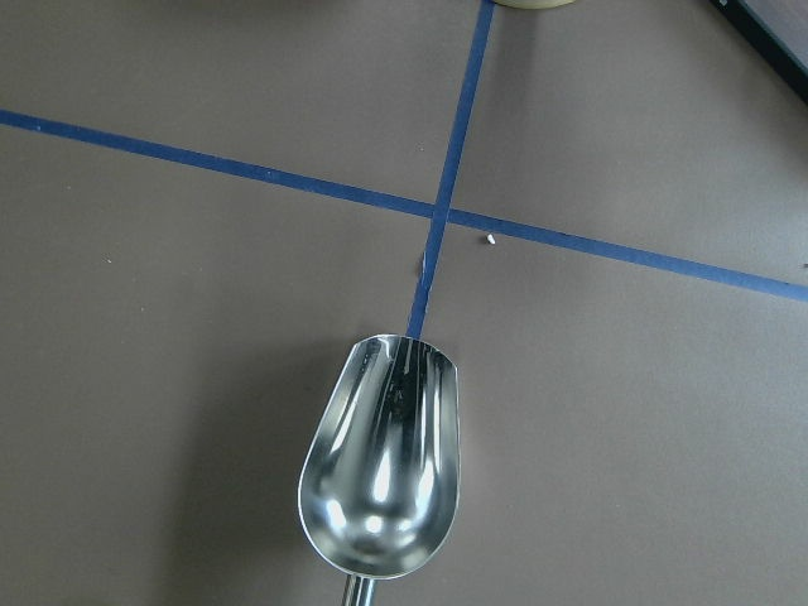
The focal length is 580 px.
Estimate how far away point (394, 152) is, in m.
0.412
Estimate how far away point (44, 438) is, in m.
0.393
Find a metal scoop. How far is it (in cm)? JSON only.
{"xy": [380, 479], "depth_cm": 37.0}
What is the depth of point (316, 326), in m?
0.403
